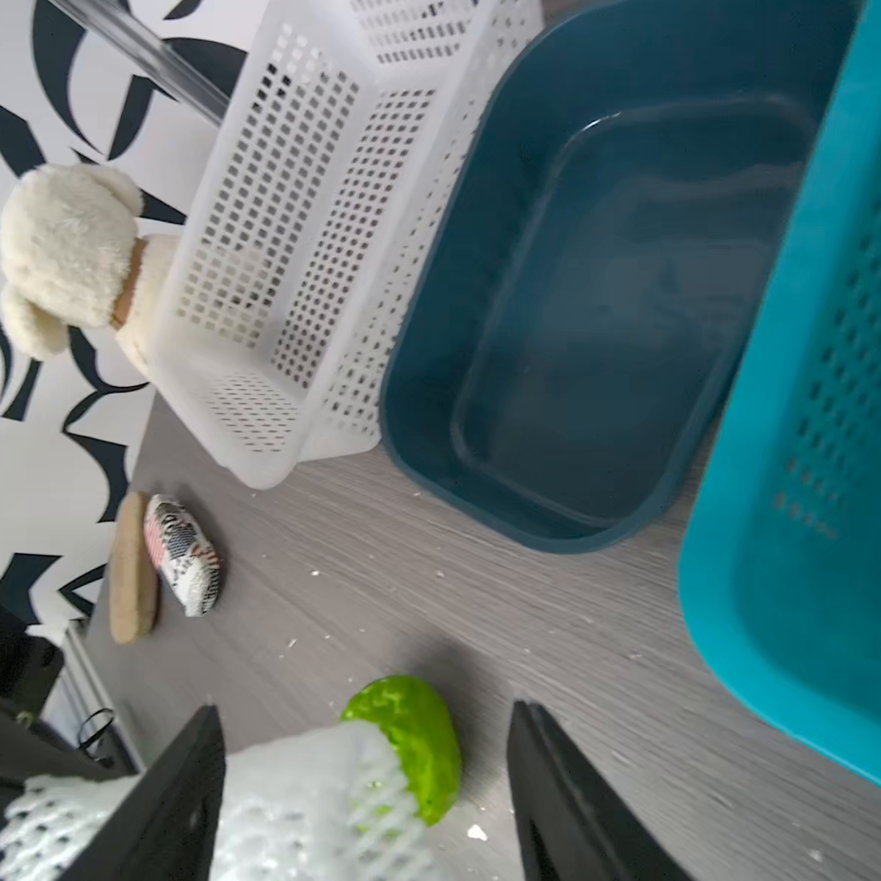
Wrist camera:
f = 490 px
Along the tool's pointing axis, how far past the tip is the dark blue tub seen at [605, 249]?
24.1 centimetres ahead.
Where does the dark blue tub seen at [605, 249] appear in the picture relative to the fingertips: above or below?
In the picture, the dark blue tub seen at [605, 249] is above the fingertips.
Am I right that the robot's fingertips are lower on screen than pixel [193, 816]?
No.
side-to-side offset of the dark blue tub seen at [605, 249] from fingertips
For the dark blue tub seen at [605, 249]: 12.9 centimetres right.
